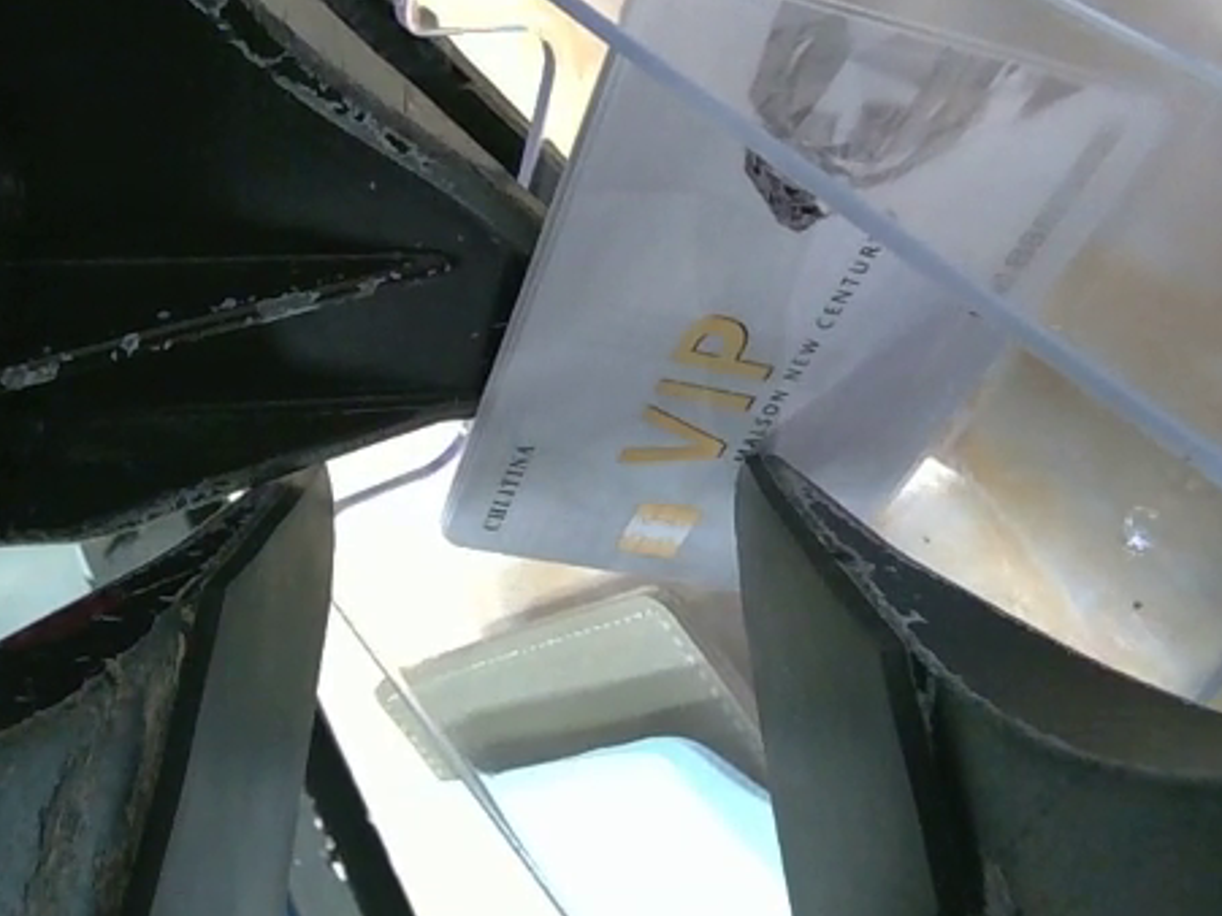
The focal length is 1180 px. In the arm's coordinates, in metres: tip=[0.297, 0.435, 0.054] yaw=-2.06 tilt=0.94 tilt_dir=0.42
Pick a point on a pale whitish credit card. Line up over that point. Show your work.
Pale whitish credit card: pixel (727, 329)
Going straight down, the gripper lands at: (748, 389)
Gap right in the picture ≈ 0.025 m
Gap up in the picture ≈ 0.026 m
Picture right, in the arm's axes = (cos(yaw), sin(yaw)) = (cos(-2.06), sin(-2.06)) = (-0.470, -0.883)
Picture up, in the arm's axes = (-sin(yaw), cos(yaw)) = (0.883, -0.470)
Move = gap right × picture right + gap up × picture up = 0.025 × (-0.470, -0.883) + 0.026 × (0.883, -0.470) = (0.011, -0.034) m
Target = tip + move = (0.297, 0.435) + (0.011, -0.034) = (0.308, 0.401) m
Distance to move = √(0.011² + (-0.034)²) = 0.036 m
Lined up before the move (within 0.02 m)? 0.036 ≥ 0.02, so no
